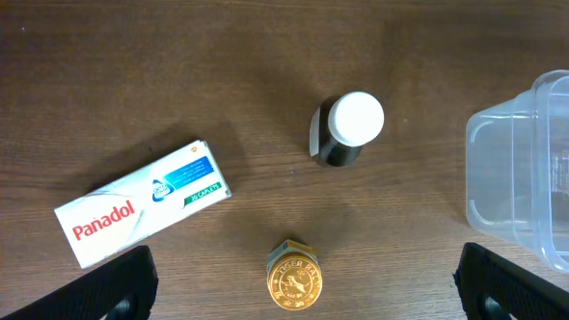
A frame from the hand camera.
Along the direction of approach, how far does the box at 108,219 lie ahead of the tips in inches? 4.6
What distance lies between the gold-lidded jar and the tips of the gripper in inches? 5.5
How much approach distance remains between the fingertips and the dark bottle in inches? 3.9
Determine the lateral and vertical displacement of the end effector required to align it with the dark bottle in the gripper frame. (in inches) Positive means right and down. [0.9, -0.4]
